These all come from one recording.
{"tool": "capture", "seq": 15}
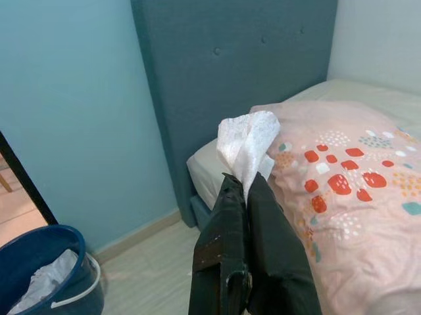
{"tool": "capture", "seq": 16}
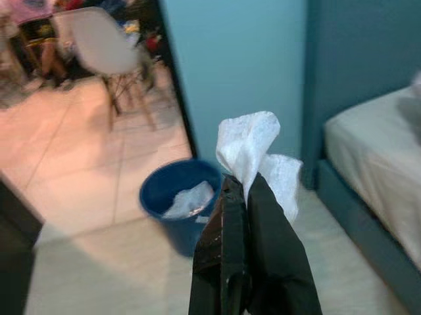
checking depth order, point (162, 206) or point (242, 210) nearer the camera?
point (242, 210)

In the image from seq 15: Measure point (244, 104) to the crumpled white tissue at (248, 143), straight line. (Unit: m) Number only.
0.940

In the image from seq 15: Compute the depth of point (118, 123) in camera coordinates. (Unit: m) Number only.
0.850

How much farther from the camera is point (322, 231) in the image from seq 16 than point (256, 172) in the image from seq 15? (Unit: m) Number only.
0.883

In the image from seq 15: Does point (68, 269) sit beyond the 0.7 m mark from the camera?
yes

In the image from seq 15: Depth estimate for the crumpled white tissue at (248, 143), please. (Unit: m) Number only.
0.101

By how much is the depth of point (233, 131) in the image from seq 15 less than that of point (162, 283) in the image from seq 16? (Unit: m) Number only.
0.813

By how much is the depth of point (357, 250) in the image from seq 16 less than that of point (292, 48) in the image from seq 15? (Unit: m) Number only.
0.137

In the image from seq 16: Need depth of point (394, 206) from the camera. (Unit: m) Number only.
0.641

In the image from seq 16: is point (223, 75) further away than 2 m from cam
no

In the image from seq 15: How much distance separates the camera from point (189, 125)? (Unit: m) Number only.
0.900

